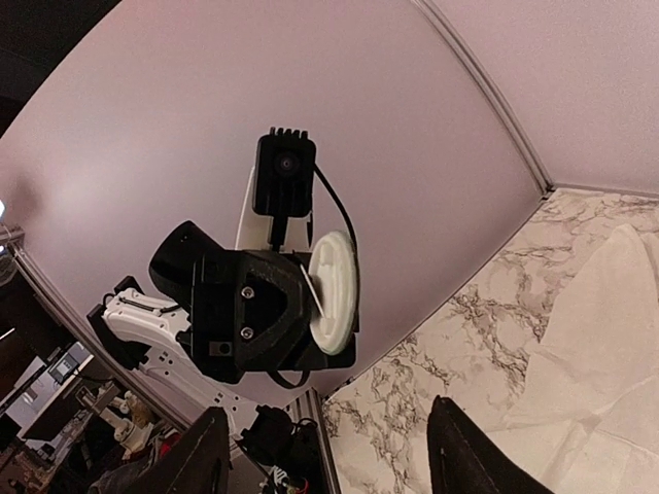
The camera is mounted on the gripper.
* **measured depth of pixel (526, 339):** 45 cm
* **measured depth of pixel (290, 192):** 21 cm
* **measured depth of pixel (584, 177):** 60 cm
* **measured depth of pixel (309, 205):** 22 cm
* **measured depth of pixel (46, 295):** 62 cm
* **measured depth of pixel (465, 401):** 44 cm
